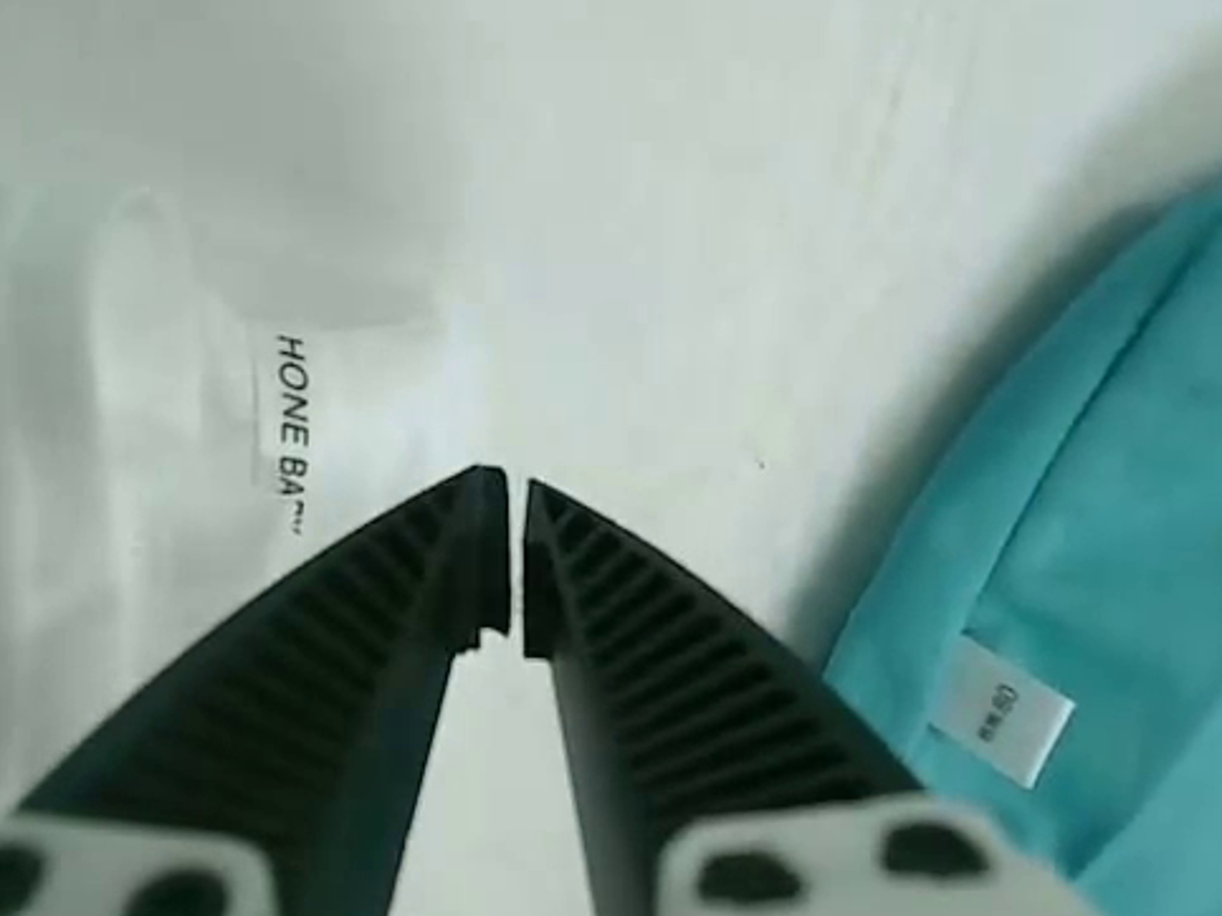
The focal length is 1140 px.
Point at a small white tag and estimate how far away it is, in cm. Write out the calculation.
Location: (998, 712)
Opposite edges: (974, 752), (1021, 668)
Size in the image = sqrt((1021 - 974)**2 + (752 - 668)**2) = 96 px
Physical size ~ 1.3 cm
Depth = focal length * physical size / size in the image = 1140 * 1.3 / 96 = 15.4 cm
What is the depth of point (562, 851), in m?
0.182
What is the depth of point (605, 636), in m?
0.104
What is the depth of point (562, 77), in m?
0.151
